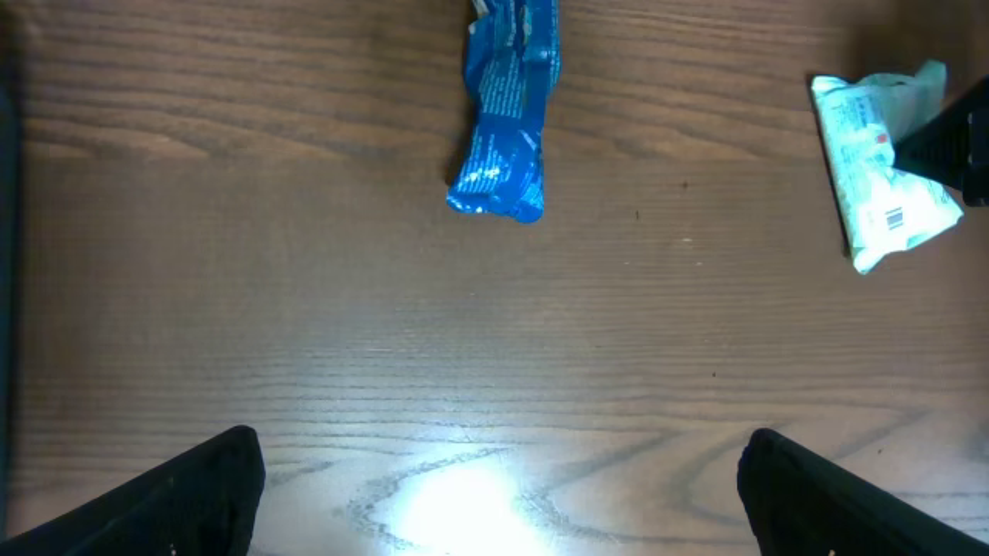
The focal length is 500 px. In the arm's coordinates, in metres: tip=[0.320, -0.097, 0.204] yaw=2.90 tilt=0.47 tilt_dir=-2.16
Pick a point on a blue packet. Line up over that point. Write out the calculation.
Blue packet: at (513, 45)
Going straight down, the gripper lands at: (437, 328)
Offset right in the picture ≈ 0.038 m
Offset up in the picture ≈ 0.162 m
Picture right, in the arm's axes = (cos(yaw), sin(yaw)) = (cos(2.90), sin(2.90)) = (-0.971, 0.239)
Picture up, in the arm's axes = (-sin(yaw), cos(yaw)) = (-0.239, -0.971)
Move = offset right × picture right + offset up × picture up = 0.038 × (-0.971, 0.239) + 0.162 × (-0.239, -0.971) = (-0.076, -0.148) m
Goal = tip + move = (0.320, -0.097) + (-0.076, -0.148) = (0.244, -0.245) m
Distance to move = √((-0.076)² + (-0.148)²) = 0.166 m
Lined up before moving (within 0.02 m)? 0.166 ≥ 0.02, so no
